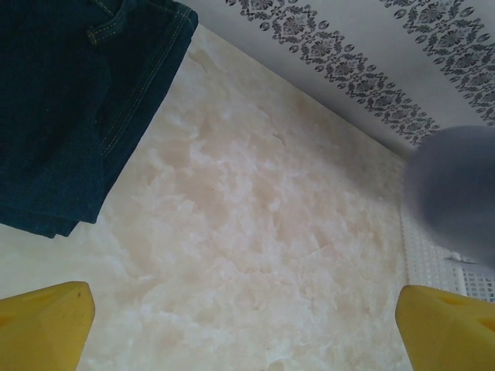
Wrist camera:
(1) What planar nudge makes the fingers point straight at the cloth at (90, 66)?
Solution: left 4.4 in; up 2.2 in
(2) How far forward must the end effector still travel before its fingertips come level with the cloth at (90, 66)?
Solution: 6.4 in
